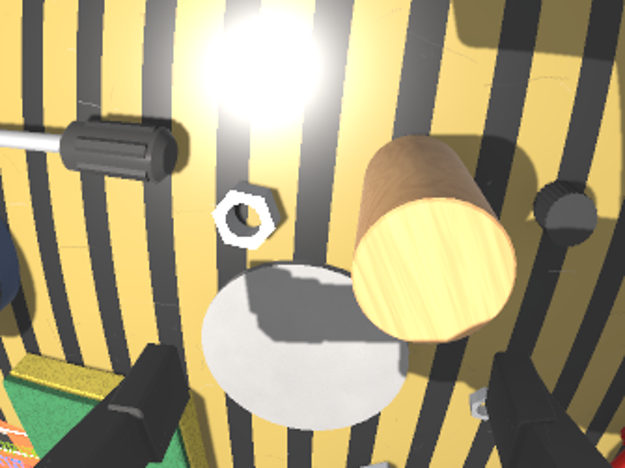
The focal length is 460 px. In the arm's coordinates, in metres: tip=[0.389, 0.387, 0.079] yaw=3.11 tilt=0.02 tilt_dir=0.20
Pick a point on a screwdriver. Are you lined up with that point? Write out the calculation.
Screwdriver: at (90, 146)
Where the gripper would land: (346, 281)
Offset right in the image ≈ -0.083 m
Offset up in the image ≈ 0.054 m
Image right, in the arm's axes = (cos(yaw), sin(yaw)) = (cos(3.11), sin(3.11)) = (-1.000, 0.032)
Image up, in the arm's axes = (-sin(yaw), cos(yaw)) = (-0.032, -1.000)
Move = offset right × image right + offset up × image up = -0.083 × (-1.000, 0.032) + 0.054 × (-0.032, -1.000) = (0.081, -0.057) m
Target = tip + move = (0.389, 0.387) + (0.081, -0.057) = (0.470, 0.330) m
Distance to move = √(0.081² + (-0.057)²) = 0.099 m
Lined up (within 0.02 m)? 0.099 ≥ 0.02, so no
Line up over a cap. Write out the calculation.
Cap: at (564, 213)
Where the gripper would land: (346, 281)
Offset right in the image ≈ 0.071 m
Offset up in the image ≈ 0.031 m
Image right, in the arm's axes = (cos(yaw), sin(yaw)) = (cos(3.11), sin(3.11)) = (-1.000, 0.032)
Image up, in the arm's axes = (-sin(yaw), cos(yaw)) = (-0.032, -1.000)
Move = offset right × image right + offset up × image up = 0.071 × (-1.000, 0.032) + 0.031 × (-0.032, -1.000) = (-0.072, -0.029) m
Target = tip + move = (0.389, 0.387) + (-0.072, -0.029) = (0.317, 0.358) m
Distance to move = √((-0.072)² + (-0.029)²) = 0.078 m
Already lined up (within 0.02 m)? 0.078 ≥ 0.02, so no
